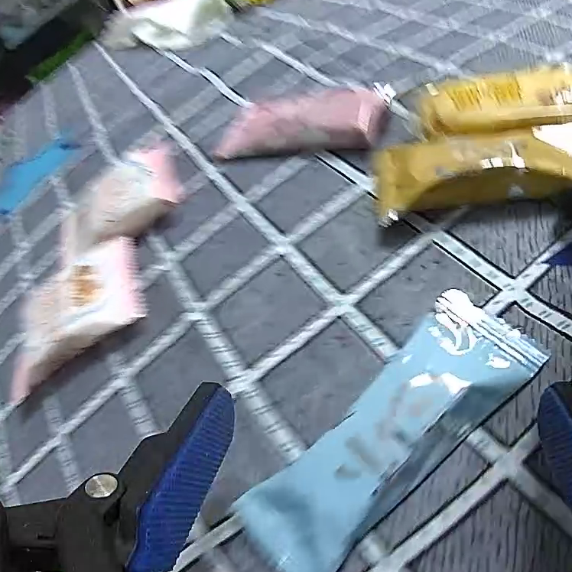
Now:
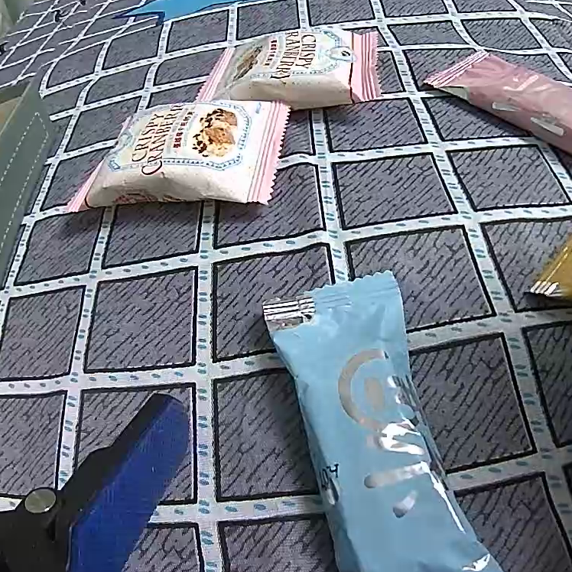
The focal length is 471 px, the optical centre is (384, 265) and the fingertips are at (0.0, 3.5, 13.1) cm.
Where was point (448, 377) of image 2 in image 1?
[315, 364]
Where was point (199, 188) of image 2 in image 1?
[93, 331]
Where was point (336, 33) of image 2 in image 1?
[135, 159]
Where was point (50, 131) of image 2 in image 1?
out of view
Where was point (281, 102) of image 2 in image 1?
[120, 236]
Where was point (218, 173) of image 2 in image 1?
[100, 313]
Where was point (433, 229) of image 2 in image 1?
[262, 268]
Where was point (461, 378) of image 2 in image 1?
[326, 355]
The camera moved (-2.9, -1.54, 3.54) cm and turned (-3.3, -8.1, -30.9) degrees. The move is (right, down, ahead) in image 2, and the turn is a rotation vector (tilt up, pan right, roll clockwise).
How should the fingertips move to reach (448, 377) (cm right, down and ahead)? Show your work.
Same point in image 1: (315, 364)
Lens distortion: small
Corrected for the turn = (315, 364) rotated by (3.3, 8.1, 30.9) degrees = (346, 305)
Disparity in x = 346 - 448 = -102 px
Pixels from centre = 346 - 384 = -38 px
Depth = (focal length × move right - pixels from centre × move ahead) / disparity = (471 × (-2.9) - (-38) × 3.54) / (-102) = (-1365.9 - (-134.52)) / (-102) = -1231.38 / (-102) = 12.1 cm
Right of the camera = (x - centre x) × depth / focal length = (448 - 384) × 12.1 / 471 = 1.6 cm
Down from the camera = (y - centre y) × depth / focal length = (377 - 265) × 12.1 / 471 = 2.9 cm
From the fingertips = (right, down, depth) - fingertips = (1.6, 2.9, 12.1) - (0.0, 3.5, 13.1) = (1.6, -0.6, -1.0) cm
Would closing now pinch that exact spot? yes
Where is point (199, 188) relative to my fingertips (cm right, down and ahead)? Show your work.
Same point in image 1: (93, 331)
Lens distortion: too large to triangulate
Depth ≈ 14.3 cm
Right of the camera ≈ -6.0 cm
Down from the camera ≈ -2.5 cm
From the fingertips = (right, down, depth) - fingertips = (-6.0, -2.5, 14.3) - (0.0, 3.5, 13.1) = (-6.0, -6.0, 1.2) cm
Would closing now pinch that exact spot? no
